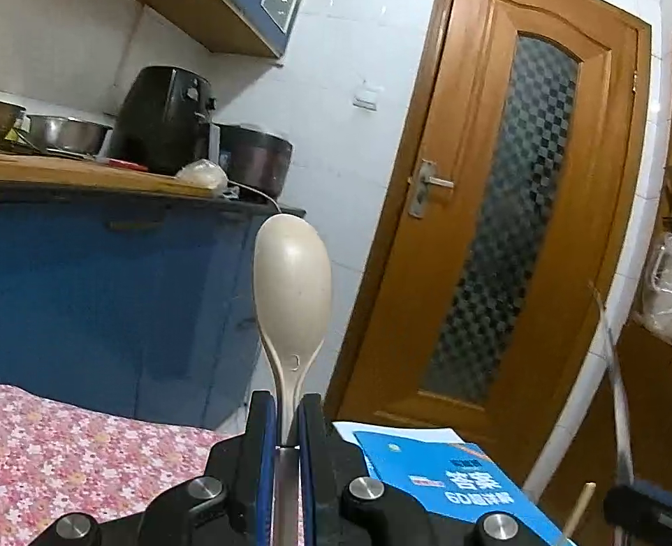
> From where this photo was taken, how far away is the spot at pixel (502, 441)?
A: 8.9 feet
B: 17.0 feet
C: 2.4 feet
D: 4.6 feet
D
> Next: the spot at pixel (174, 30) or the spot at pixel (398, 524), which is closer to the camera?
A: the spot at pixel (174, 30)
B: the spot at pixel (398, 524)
B
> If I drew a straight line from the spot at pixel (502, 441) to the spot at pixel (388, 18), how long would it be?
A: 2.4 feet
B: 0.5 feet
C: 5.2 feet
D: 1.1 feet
C
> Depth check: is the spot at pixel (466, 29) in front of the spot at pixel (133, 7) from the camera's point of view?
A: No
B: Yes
A
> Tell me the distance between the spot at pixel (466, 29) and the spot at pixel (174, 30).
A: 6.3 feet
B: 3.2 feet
B
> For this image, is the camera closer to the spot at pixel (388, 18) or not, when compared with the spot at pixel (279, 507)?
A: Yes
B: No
B
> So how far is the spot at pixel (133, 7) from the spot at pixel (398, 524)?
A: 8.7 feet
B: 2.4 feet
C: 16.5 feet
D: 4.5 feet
D
